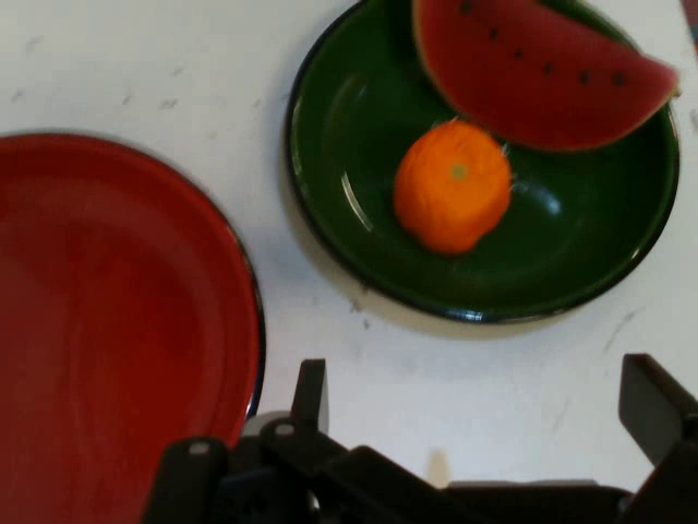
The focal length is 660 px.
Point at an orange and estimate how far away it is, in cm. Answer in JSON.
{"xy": [452, 193], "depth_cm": 34.8}
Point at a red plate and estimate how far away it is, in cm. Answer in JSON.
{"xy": [132, 337], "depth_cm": 36.0}
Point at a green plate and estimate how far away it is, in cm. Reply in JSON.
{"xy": [587, 213], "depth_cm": 39.2}
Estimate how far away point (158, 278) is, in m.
0.37
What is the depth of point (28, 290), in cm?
36.8
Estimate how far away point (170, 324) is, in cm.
36.1
